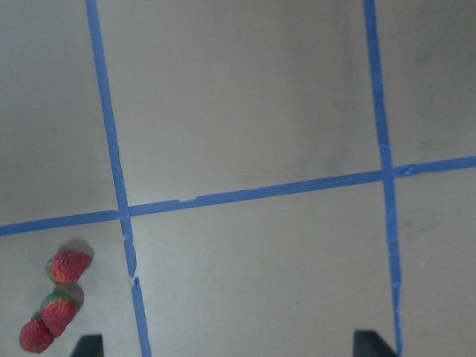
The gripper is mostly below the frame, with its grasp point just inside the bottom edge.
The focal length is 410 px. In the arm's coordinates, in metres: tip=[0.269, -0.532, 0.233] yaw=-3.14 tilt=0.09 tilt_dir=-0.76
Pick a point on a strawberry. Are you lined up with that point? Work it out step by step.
Strawberry: pixel (64, 269)
Where the gripper would land: (225, 245)
Error right in the picture: about -0.145 m
Error up in the picture: about -0.015 m
Picture right, in the arm's axes = (cos(yaw), sin(yaw)) = (cos(-3.14), sin(-3.14)) = (-1.000, -0.002)
Picture up, in the arm's axes = (-sin(yaw), cos(yaw)) = (0.002, -1.000)
Move = error right * picture right + error up * picture up = -0.145 * (-1.000, -0.002) + (-0.015) * (0.002, -1.000) = (0.145, 0.015) m
Target = tip + move = (0.269, -0.532) + (0.145, 0.015) = (0.414, -0.517) m
Distance to move = sqrt(0.145^2 + 0.015^2) = 0.146 m
Lined up (within 0.02 m)? 0.146 >= 0.02, so no
